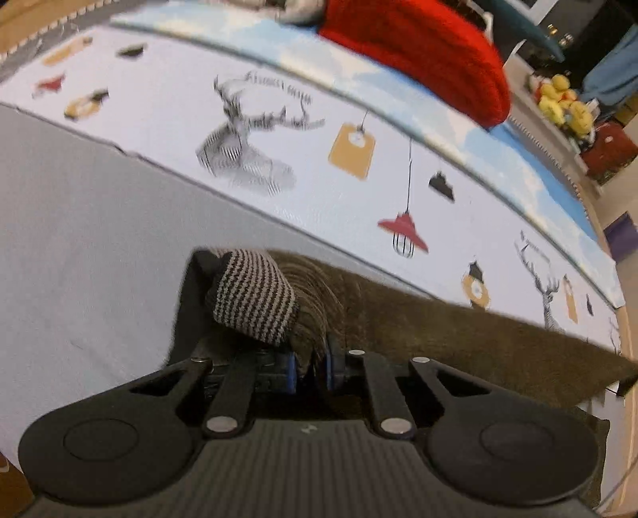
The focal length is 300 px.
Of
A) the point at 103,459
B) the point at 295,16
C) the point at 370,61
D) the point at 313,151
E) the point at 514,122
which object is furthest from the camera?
the point at 514,122

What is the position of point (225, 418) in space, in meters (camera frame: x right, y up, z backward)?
(-0.020, -0.036, -0.062)

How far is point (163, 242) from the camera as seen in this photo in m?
0.255

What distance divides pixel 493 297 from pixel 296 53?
0.611 metres

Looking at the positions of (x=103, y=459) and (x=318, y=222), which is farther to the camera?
(x=318, y=222)

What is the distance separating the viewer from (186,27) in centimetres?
44.7

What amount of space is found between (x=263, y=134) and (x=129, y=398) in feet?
1.222

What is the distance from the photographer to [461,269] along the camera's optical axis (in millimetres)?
392

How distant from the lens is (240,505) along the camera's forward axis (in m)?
0.037

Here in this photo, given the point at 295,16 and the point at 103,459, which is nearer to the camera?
the point at 103,459

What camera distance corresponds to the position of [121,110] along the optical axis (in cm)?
30.4

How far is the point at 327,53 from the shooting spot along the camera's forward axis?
577mm

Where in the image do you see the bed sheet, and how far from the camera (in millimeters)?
(100, 239), 230 millimeters

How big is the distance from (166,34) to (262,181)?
0.476m

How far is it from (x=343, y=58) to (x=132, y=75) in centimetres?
48.5

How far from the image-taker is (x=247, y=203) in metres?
0.309

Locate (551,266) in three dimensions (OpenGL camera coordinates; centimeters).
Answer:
(57.5, 0.3, -53.9)

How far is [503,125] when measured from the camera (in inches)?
31.85
